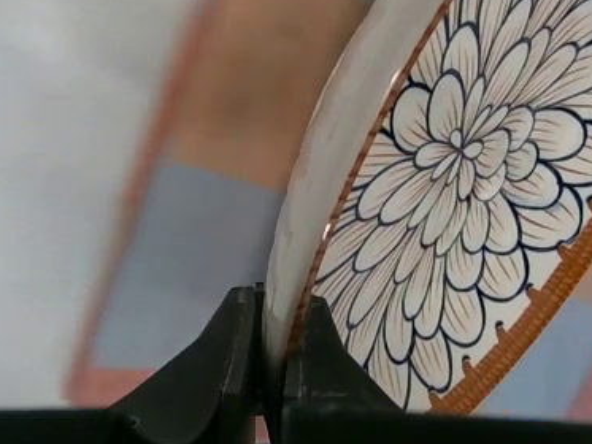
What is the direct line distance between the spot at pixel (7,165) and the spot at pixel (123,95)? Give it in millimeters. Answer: Around 56mm
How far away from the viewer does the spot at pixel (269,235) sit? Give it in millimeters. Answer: Around 317mm
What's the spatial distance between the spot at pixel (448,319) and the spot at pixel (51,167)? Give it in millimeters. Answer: Around 174mm
